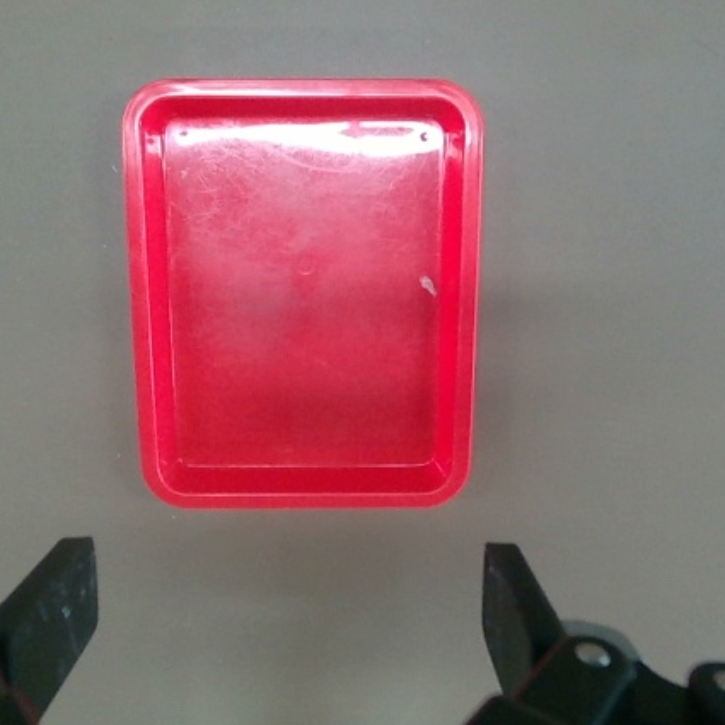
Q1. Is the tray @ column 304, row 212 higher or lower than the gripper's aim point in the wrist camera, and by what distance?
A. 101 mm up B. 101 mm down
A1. A

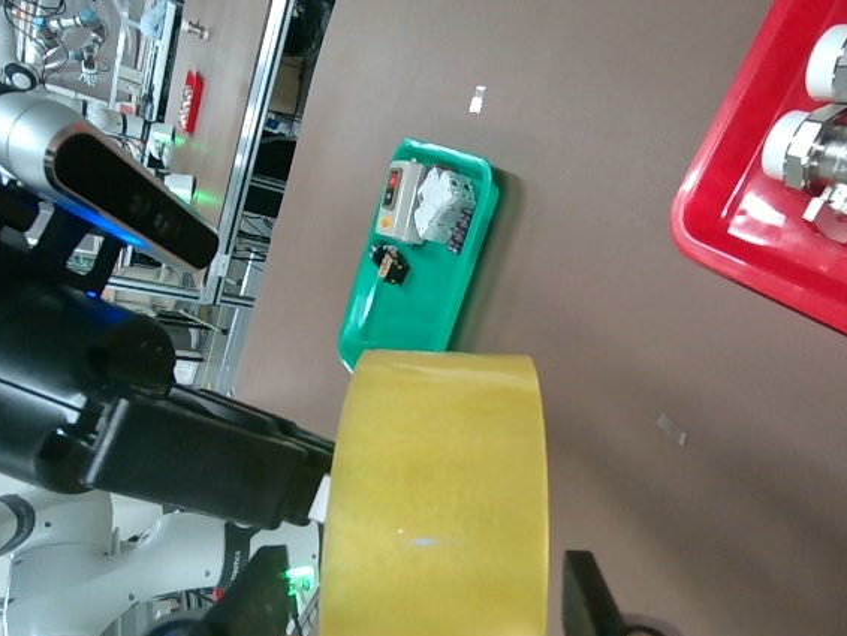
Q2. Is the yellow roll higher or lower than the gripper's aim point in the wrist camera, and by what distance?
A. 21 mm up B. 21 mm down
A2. A

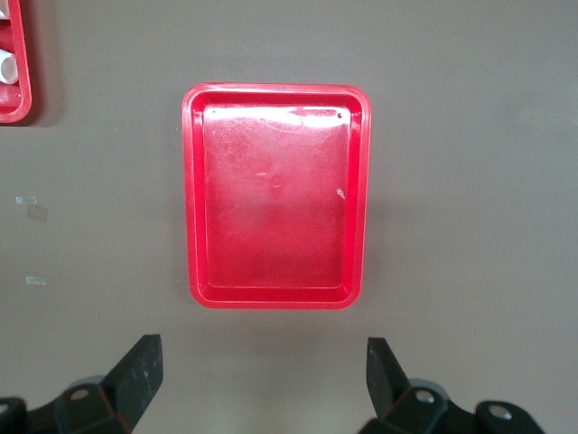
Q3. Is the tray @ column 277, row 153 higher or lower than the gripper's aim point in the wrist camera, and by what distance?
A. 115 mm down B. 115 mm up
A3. B

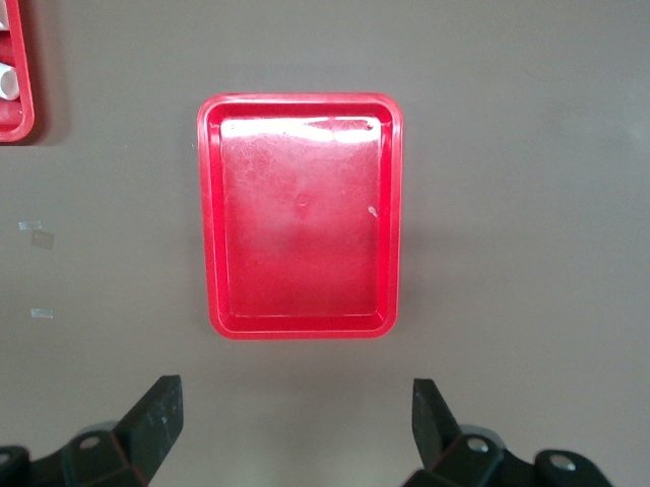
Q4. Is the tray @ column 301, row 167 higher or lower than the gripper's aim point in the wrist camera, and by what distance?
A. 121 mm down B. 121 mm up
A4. B

